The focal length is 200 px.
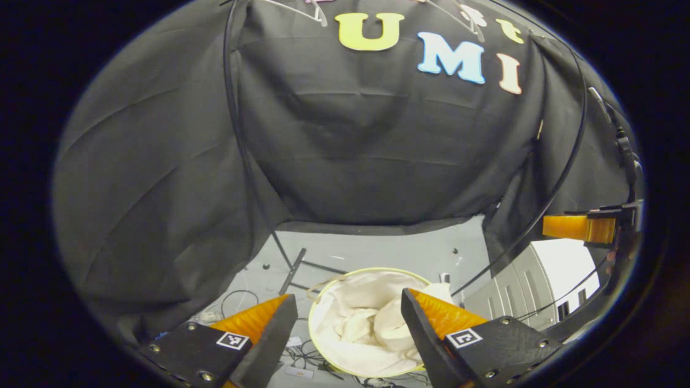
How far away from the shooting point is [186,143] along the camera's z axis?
0.636 meters

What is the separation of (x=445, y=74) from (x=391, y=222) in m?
1.125

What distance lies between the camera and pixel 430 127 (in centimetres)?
87.0

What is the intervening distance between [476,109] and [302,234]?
4.872ft

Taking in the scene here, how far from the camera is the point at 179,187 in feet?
2.143

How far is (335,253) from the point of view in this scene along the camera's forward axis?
1.330m

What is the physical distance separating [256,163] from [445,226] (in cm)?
142.8

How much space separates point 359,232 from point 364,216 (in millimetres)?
161

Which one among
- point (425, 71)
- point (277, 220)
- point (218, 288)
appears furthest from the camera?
point (277, 220)

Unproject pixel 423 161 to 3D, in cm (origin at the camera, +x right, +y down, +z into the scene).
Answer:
(42.4, -20.3, 100.6)

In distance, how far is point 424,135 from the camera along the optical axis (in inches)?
35.72

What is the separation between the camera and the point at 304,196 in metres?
1.321

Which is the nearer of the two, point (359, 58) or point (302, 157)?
point (359, 58)

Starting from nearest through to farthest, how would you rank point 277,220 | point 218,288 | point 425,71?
point 425,71
point 218,288
point 277,220

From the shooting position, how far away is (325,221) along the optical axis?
4.812ft

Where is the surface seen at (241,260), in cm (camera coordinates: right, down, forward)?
(-70.6, 50.7, 115.3)

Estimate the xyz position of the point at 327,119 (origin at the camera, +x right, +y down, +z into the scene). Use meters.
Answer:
(-0.087, -0.423, 0.930)

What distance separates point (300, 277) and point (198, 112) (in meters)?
1.238

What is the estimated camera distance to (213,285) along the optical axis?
36.40 inches

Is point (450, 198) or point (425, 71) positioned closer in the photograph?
point (425, 71)

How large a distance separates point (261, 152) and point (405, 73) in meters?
0.943

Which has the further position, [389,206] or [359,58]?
[389,206]

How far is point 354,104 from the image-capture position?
858 mm
